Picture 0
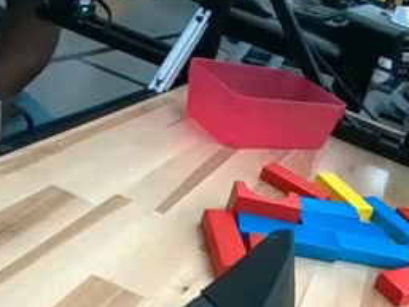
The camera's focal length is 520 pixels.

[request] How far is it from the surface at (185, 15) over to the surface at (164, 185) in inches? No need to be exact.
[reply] Approx. 19 inches
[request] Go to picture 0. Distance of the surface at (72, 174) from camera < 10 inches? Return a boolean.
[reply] False
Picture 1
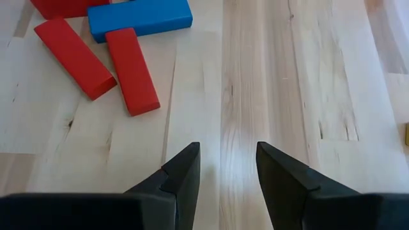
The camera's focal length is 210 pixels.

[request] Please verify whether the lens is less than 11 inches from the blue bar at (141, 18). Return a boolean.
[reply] True
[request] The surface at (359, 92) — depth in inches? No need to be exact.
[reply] Approx. 8 inches
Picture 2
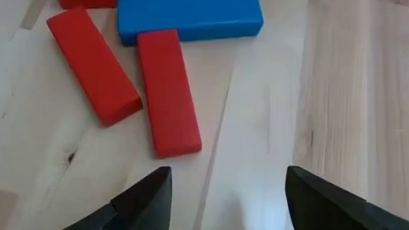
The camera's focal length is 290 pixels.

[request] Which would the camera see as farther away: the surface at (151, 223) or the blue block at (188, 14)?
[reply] The blue block at (188, 14)
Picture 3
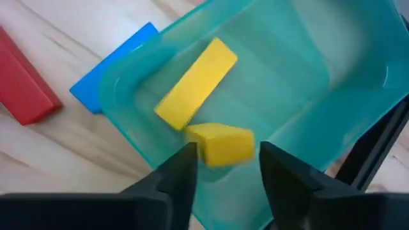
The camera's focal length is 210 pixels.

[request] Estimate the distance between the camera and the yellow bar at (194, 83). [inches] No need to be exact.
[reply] Approx. 6 inches
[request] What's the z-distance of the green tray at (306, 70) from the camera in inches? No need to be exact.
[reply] Approx. 8 inches
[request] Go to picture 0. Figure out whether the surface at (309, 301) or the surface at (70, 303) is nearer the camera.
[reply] The surface at (70, 303)
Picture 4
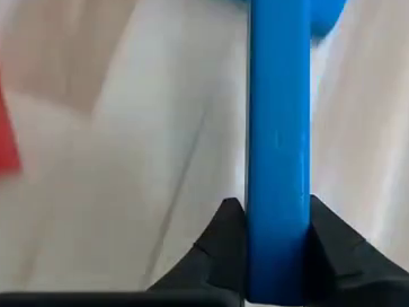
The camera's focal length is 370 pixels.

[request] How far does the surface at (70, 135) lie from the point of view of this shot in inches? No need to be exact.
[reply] Approx. 6 inches
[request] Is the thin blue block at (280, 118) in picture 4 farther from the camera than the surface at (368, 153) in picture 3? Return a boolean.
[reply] False
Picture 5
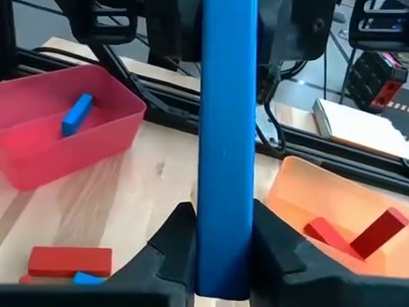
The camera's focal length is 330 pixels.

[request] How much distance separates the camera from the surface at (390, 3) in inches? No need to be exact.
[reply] Approx. 6 inches
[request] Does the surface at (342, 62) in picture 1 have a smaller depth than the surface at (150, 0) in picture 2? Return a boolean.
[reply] False
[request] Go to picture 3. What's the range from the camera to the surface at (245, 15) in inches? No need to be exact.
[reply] Approx. 7 inches
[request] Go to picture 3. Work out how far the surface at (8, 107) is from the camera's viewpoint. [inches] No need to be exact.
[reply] Approx. 5 inches
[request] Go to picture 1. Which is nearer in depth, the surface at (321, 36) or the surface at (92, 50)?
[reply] The surface at (92, 50)
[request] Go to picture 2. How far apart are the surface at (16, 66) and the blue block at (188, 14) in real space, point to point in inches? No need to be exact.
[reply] Approx. 4 inches
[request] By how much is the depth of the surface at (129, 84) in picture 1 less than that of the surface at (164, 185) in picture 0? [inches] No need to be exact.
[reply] 13 inches
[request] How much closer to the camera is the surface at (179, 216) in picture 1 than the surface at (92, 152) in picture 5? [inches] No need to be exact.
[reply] 13 inches
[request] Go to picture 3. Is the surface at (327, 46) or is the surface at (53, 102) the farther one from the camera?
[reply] The surface at (327, 46)
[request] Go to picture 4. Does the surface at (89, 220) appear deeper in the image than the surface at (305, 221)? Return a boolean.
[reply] True
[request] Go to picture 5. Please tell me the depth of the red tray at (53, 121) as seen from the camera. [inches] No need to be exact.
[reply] Approx. 18 inches
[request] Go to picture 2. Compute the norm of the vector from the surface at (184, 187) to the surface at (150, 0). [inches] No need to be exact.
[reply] Approx. 5 inches
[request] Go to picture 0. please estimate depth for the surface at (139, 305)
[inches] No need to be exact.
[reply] Approx. 13 inches
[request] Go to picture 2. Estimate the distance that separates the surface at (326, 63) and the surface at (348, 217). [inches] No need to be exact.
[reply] Approx. 6 inches
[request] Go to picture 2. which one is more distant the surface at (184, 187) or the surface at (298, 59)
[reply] The surface at (298, 59)
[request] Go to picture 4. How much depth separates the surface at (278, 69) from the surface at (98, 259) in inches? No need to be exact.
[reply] Approx. 2 inches
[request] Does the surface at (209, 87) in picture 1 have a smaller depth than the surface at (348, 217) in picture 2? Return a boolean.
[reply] False
